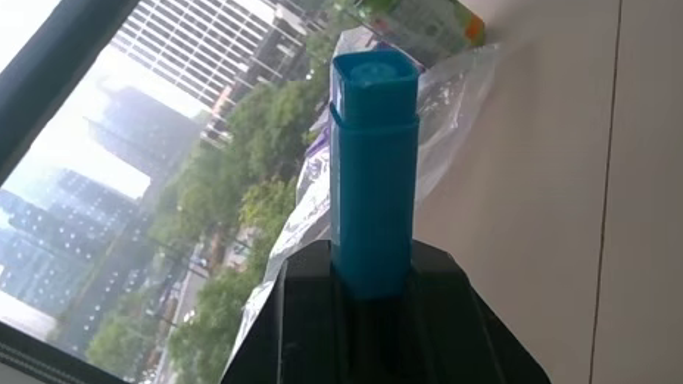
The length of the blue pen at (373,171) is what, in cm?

Somewhere around 3.4 cm.

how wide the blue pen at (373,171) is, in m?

About 0.011 m, judging by the image.

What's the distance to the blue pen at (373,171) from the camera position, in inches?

About 2.9 in.

